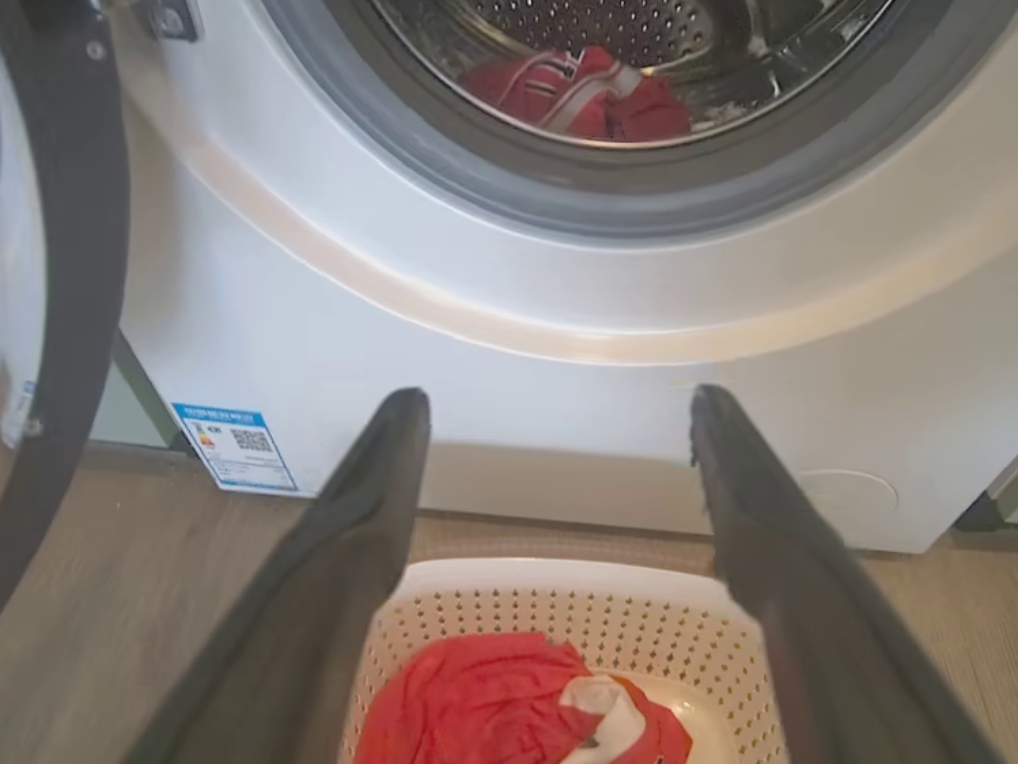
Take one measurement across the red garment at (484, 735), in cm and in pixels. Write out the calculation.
Physical size ~ 14.3 cm
Endpoints: (362, 735), (589, 735)
Size in the image = 589 - 362 = 227 px
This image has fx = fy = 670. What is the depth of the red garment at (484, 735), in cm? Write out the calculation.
Depth = focal length * physical size / size in the image = 670 * 14.3 / 227 = 42.2 cm
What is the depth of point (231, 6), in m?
0.282
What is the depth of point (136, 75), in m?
0.298
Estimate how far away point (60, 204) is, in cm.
25.0
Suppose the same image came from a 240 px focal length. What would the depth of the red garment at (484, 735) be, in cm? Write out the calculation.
Depth = focal length * physical size / size in the image = 240 * 14.3 / 227 = 15.1 cm
